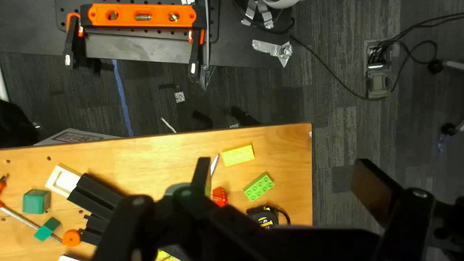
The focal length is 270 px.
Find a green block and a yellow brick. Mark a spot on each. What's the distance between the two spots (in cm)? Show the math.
Green block: pixel (260, 186), depth ≈ 58.7 cm
Yellow brick: pixel (236, 156), depth ≈ 56.7 cm
Gap across the image ≈ 8.6 cm
Depth gap = 58.7 − 56.7 = 2.0 cm
Distance = √(gap across the image² + depth gap²) = √(8.6² + 2.0²) = 8.8 cm
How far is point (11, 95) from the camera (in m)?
1.34
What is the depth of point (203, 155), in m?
0.58
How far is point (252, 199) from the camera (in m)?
0.59
